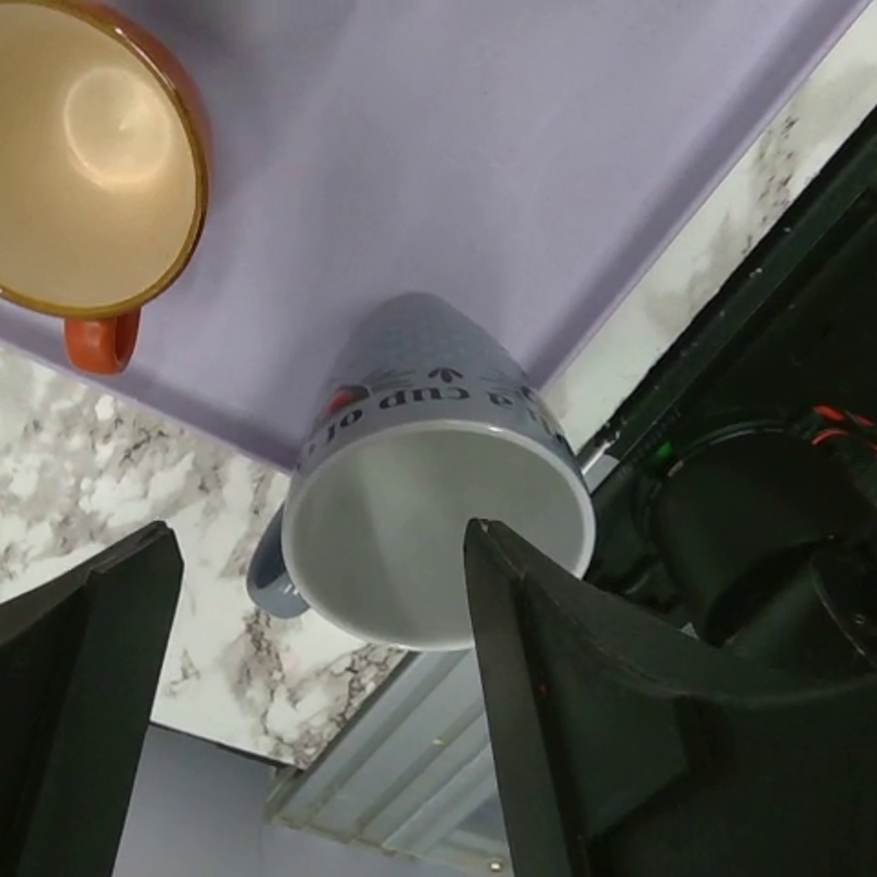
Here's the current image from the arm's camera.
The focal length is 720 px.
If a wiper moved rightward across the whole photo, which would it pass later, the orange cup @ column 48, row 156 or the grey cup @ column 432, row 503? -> The grey cup.
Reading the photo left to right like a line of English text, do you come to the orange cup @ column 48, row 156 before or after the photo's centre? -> Before.
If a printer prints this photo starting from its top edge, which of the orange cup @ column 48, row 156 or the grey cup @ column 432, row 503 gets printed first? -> The orange cup.
